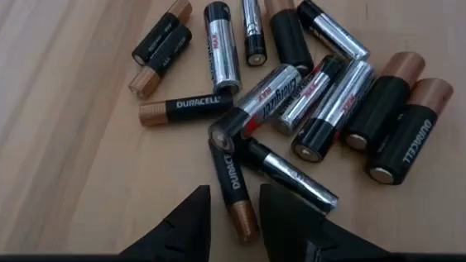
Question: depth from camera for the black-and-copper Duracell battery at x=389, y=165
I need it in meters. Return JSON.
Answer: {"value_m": 0.099}

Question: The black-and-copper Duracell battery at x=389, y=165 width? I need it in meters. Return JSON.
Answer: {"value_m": 0.011}

